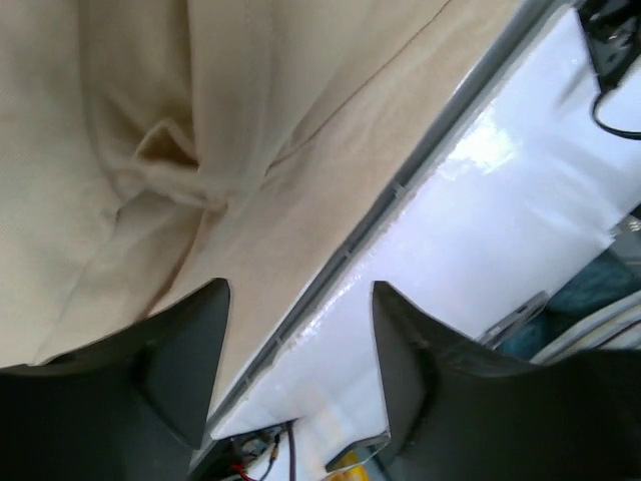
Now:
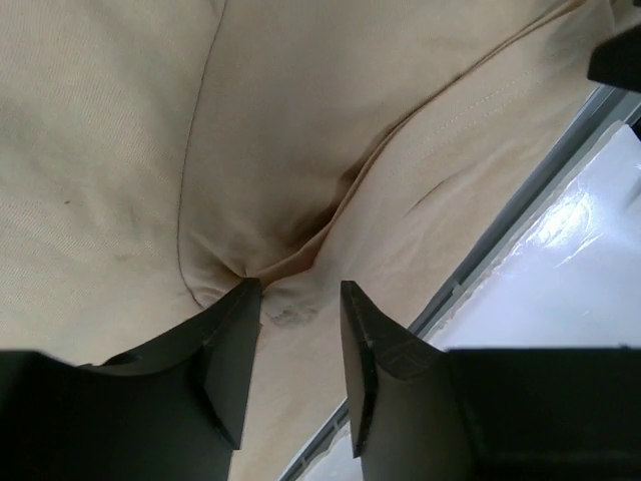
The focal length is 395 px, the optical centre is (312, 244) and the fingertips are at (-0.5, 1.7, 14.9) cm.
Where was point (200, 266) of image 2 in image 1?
[118, 134]
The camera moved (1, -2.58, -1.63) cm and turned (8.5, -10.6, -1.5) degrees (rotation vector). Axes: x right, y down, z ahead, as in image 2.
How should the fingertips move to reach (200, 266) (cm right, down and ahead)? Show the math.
Match in image 1: (118, 134)
Lens distortion: small
Corrected for the turn = (118, 134) rotated by (-8.5, 10.6, 1.5) degrees = (208, 197)
Shift in y = 197 - 266 = -69 px
Pixels from centre = 197 - 244 = -47 px
Depth = (focal length · move down - pixels from centre · move ahead) / shift = (395 · (-2.58) - (-47) · (-1.63)) / (-69) = (-1019.1 - 76.61) / (-69) = -1095.71 / (-69) = 15.9 cm
Right of the camera = (x - centre x) · depth / focal length = (200 - 312) · 15.9 / 395 = -4.5 cm
Down from the camera = (y - centre y) · depth / focal length = (266 - 244) · 15.9 / 395 = 0.9 cm
Offset = (right, down, depth) - fingertips = (-4.5, 0.9, 15.9) - (-0.5, 1.7, 14.9) = (-4.0, -0.8, 1.0) cm
Between the fingers? maybe
